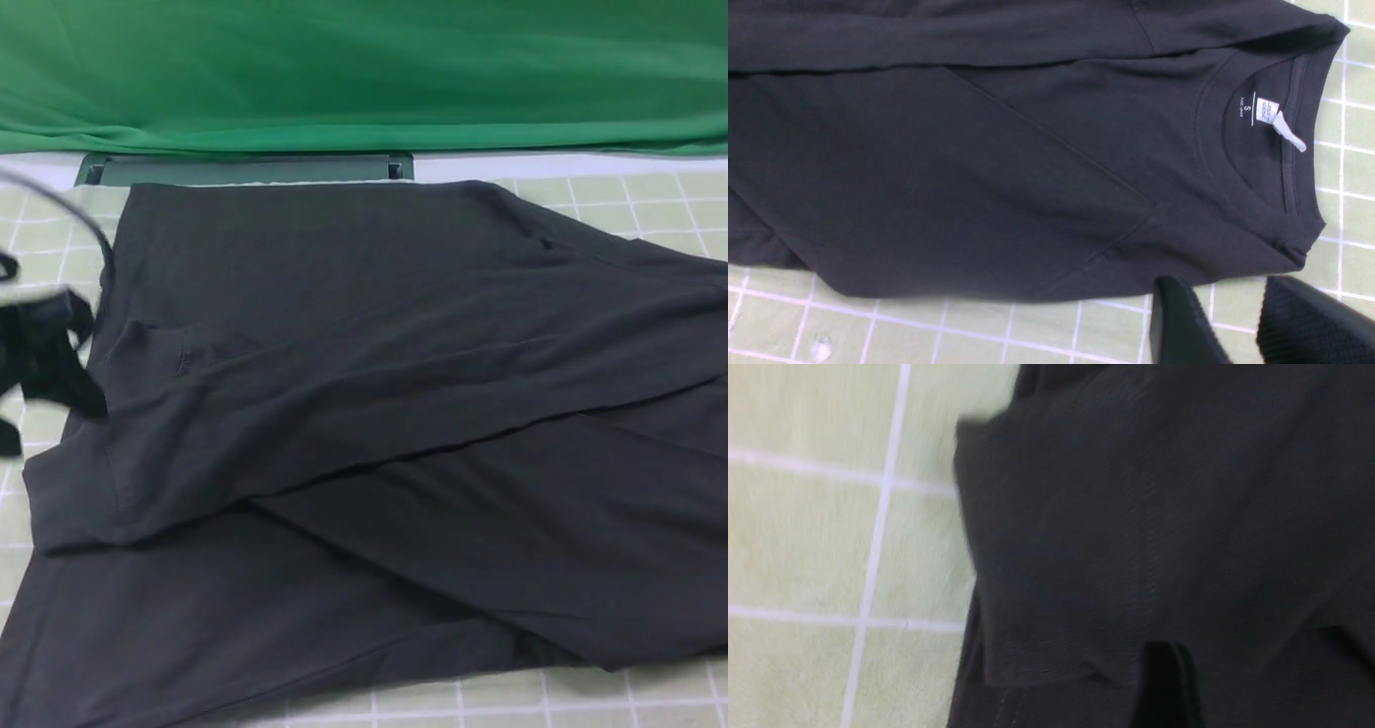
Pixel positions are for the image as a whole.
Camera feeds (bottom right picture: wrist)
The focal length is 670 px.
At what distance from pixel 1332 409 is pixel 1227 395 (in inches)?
1.70

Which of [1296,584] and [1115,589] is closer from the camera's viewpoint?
[1115,589]

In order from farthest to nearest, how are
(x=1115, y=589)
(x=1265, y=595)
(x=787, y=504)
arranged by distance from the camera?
(x=1265, y=595) > (x=1115, y=589) > (x=787, y=504)

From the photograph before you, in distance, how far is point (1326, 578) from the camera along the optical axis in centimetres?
23.3

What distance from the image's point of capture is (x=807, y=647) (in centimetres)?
18.9

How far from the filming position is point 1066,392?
190 millimetres

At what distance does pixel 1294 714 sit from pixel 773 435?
7.81 inches

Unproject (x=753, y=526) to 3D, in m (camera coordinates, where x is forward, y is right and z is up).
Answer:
(0.177, -0.076, 0.005)

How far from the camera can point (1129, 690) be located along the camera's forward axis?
223mm

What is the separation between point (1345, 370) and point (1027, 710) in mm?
152

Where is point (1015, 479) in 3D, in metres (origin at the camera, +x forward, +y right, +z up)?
(0.191, -0.010, 0.019)

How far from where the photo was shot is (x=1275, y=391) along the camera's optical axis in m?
0.209

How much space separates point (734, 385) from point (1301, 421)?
0.166 meters

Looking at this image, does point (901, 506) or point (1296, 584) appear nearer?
point (901, 506)

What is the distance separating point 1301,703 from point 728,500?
7.95 inches

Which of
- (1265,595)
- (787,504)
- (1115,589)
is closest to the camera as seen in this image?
(787,504)

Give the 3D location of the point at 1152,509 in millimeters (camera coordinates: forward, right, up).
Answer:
(201, 30, 11)

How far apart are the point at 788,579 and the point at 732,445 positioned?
3.7cm

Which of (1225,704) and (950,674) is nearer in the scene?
(950,674)

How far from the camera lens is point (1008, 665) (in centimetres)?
20.2

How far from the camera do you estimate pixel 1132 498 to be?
0.199 m

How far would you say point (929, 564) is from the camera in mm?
195

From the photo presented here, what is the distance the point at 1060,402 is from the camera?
19.0 centimetres
